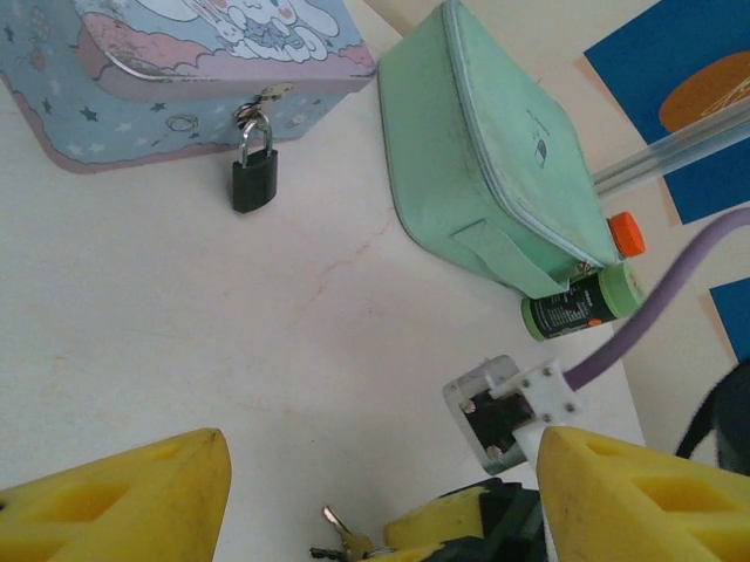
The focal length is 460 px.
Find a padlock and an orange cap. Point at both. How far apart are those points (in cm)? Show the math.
Padlock: pixel (253, 175), depth ≈ 25.2 cm
Orange cap: pixel (626, 233), depth ≈ 50.2 cm
Gap in the image plane ≈ 34.2 cm
Depth gap = 50.2 − 25.2 = 25.0 cm
Distance = √(gap in the image plane² + depth gap²) = √(34.2² + 25.0²) = 42.4 cm
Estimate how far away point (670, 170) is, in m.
0.74
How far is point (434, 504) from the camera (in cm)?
24.3
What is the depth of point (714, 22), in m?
0.56
